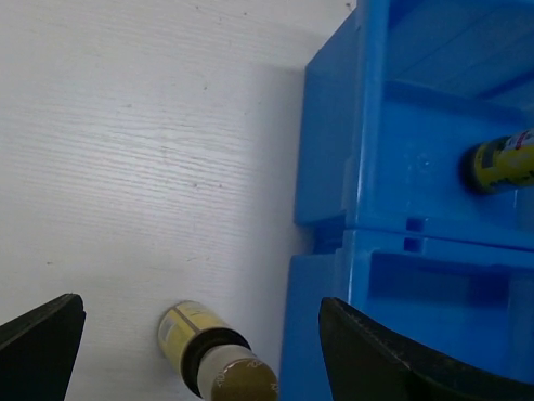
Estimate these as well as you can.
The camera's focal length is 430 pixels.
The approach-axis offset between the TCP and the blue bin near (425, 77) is 240 mm.
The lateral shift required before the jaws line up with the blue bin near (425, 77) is 170 mm right.
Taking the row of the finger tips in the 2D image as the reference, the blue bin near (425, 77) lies above it.
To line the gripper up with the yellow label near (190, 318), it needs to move 9 mm left.
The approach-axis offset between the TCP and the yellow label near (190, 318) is 52 mm.
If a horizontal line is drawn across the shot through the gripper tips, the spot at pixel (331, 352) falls below it.
